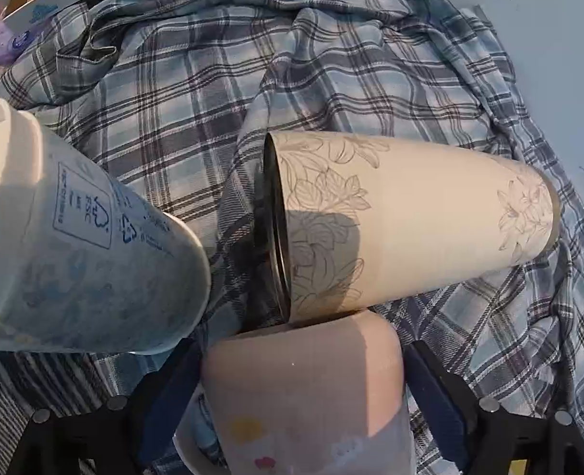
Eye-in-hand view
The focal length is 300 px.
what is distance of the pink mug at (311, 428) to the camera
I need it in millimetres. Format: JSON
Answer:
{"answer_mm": 82}
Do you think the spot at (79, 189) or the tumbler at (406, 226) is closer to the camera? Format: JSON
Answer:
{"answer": "spot at (79, 189)"}
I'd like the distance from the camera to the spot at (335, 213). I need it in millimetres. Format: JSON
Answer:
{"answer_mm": 92}
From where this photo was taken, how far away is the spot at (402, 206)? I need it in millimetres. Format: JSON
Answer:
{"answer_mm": 98}
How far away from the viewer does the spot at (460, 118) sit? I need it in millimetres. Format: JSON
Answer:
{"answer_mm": 208}
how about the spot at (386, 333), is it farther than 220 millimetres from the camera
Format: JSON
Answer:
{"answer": false}
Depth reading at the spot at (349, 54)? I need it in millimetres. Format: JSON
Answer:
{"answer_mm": 205}
